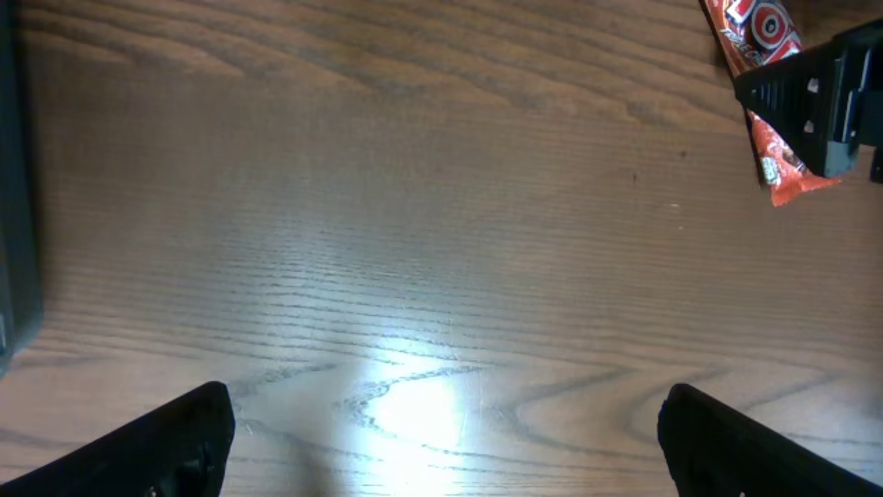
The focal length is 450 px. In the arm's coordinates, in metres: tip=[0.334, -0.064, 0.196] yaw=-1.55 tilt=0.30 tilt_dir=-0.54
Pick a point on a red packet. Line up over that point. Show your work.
Red packet: at (752, 26)
Going straight down, the gripper lands at: (392, 238)
Error right in the picture ~ 0.220 m
Error up in the picture ~ 0.134 m
Picture right, in the arm's axes = (cos(yaw), sin(yaw)) = (cos(-1.55), sin(-1.55)) = (0.021, -1.000)
Picture up, in the arm's axes = (-sin(yaw), cos(yaw)) = (1.000, 0.021)
Move = error right * picture right + error up * picture up = 0.220 * (0.021, -1.000) + 0.134 * (1.000, 0.021) = (0.139, -0.217) m
Target = tip + move = (0.334, -0.064) + (0.139, -0.217) = (0.473, -0.281) m
Distance to move = sqrt(0.139**2 + (-0.217)**2) = 0.258 m
Lined up before moving (within 0.02 m)? 0.258 >= 0.02, so no
